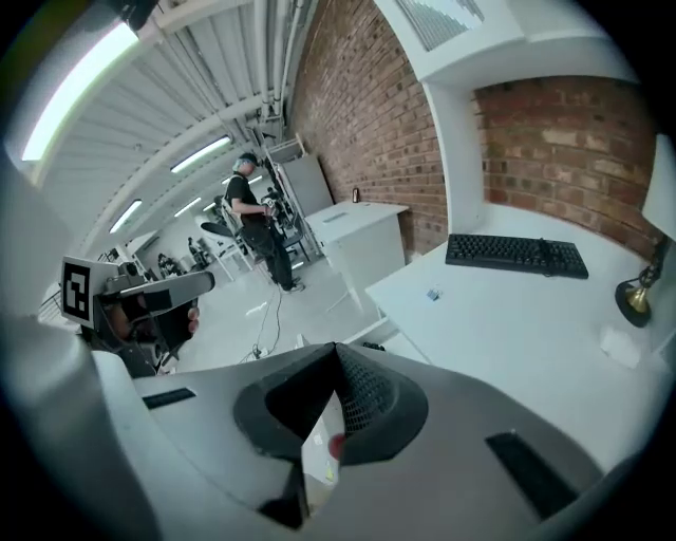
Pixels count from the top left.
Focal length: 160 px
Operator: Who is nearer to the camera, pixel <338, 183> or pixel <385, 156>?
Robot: pixel <385, 156>
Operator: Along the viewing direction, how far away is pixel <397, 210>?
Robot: 99.8 cm
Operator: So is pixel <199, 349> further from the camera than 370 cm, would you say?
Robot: no
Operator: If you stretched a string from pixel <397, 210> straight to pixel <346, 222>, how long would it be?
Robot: 36.2 cm
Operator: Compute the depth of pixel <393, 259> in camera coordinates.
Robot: 114.0 cm
